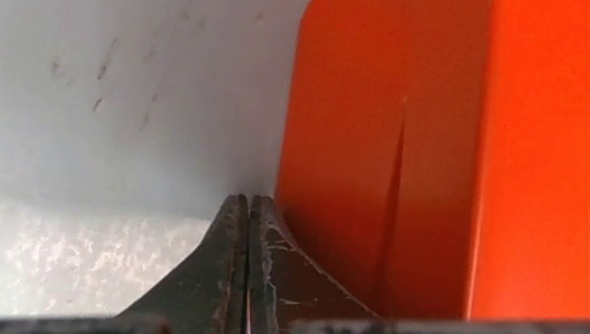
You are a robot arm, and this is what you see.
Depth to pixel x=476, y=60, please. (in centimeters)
Looks like 8.5 centimeters.
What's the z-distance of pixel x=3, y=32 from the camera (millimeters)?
I'd estimate 116 millimeters.
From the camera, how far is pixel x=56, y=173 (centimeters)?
Approximately 13.2 centimeters.
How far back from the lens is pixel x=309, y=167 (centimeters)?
The camera is 13.2 centimeters from pixel x=309, y=167.
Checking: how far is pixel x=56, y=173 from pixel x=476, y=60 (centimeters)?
9.2 centimeters or so.
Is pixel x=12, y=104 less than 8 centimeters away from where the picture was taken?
No.
